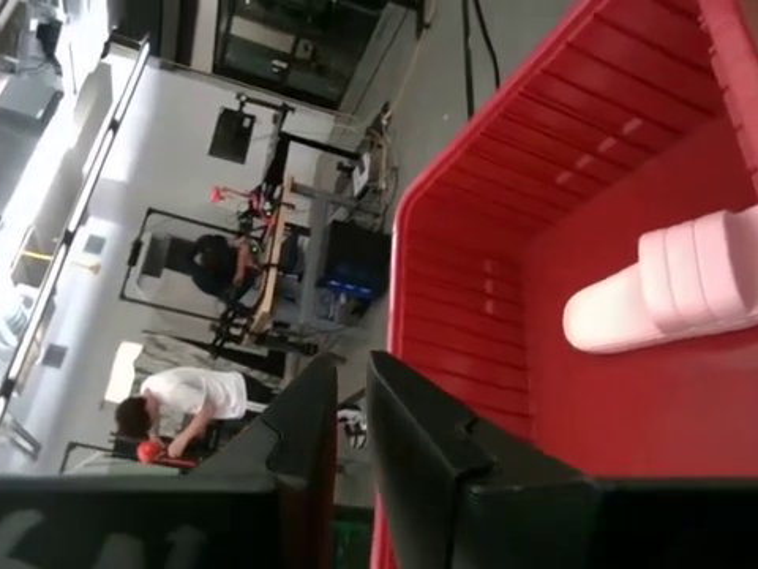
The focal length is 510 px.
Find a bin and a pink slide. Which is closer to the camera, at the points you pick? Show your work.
Bin: at (641, 131), depth: about 55.6 cm
Pink slide: at (701, 286), depth: about 43.7 cm
Compare the depths: 43.7 < 55.6
Closer to the camera: pink slide
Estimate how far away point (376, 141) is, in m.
4.574
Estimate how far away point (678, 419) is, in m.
0.478
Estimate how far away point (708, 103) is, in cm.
51.2
